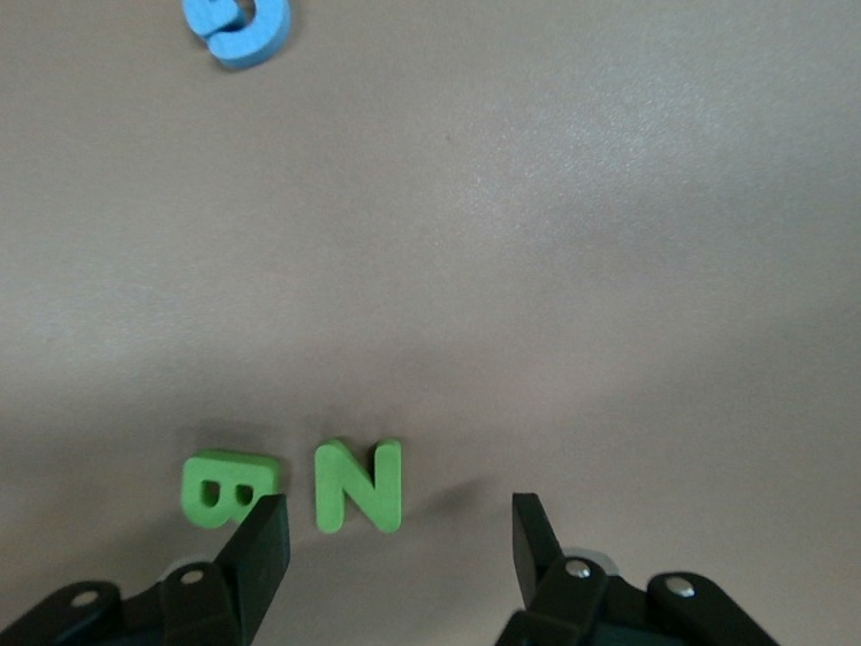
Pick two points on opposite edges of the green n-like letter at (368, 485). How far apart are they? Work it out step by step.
Real size ~ 2.9 cm
Endpoints: (316, 485), (400, 485)
Size in the image = 400 - 316 = 84 px
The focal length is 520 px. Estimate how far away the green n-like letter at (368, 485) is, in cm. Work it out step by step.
Depth = focal length * real size / size in the image = 520 * 2.9 / 84 = 18.0 cm
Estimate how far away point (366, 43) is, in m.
0.173
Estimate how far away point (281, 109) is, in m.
0.175
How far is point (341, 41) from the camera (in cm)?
17.3
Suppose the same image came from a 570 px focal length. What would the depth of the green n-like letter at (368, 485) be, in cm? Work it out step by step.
Depth = focal length * real size / size in the image = 570 * 2.9 / 84 = 19.7 cm
